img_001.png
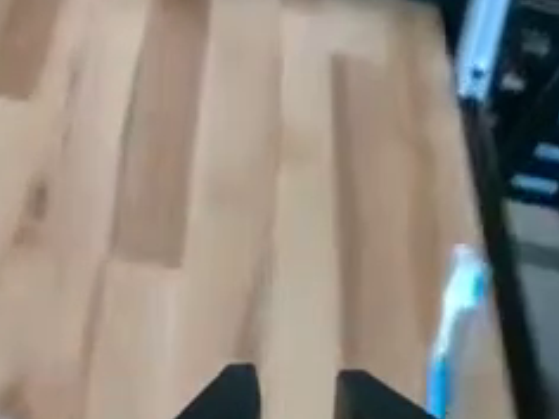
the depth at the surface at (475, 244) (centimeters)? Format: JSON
{"value_cm": 48.2}
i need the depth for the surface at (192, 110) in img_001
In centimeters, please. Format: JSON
{"value_cm": 49.0}
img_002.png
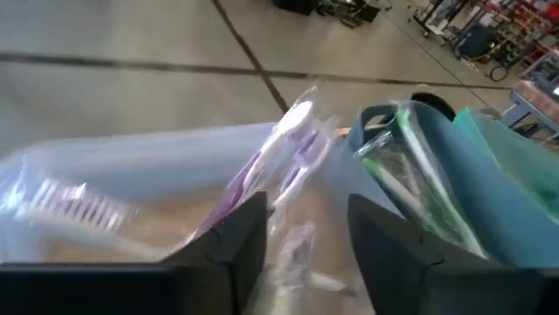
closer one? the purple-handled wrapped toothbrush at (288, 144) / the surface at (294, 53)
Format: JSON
{"value": "purple-handled wrapped toothbrush at (288, 144)"}
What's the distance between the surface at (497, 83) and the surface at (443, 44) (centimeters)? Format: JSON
{"value_cm": 116.4}
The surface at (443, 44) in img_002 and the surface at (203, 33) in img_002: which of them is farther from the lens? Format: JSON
{"value": "surface at (443, 44) in img_002"}
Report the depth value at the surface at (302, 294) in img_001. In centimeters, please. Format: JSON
{"value_cm": 42.0}
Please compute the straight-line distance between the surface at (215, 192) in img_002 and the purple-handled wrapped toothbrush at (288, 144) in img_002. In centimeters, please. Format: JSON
{"value_cm": 5.4}
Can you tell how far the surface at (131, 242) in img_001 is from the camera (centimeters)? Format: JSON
{"value_cm": 40.9}
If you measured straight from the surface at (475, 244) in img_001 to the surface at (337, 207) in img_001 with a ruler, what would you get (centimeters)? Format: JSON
{"value_cm": 8.9}
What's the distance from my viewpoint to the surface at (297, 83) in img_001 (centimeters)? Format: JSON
{"value_cm": 53.4}
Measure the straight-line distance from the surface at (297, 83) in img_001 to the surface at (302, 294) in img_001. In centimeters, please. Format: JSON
{"value_cm": 17.4}
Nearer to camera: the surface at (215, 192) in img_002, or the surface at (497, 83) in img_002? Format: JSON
{"value": "surface at (215, 192) in img_002"}
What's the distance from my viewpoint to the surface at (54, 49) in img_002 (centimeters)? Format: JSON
{"value_cm": 139.1}
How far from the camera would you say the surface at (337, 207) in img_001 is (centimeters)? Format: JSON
{"value_cm": 47.0}
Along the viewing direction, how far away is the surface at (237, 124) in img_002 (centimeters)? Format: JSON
{"value_cm": 160.8}
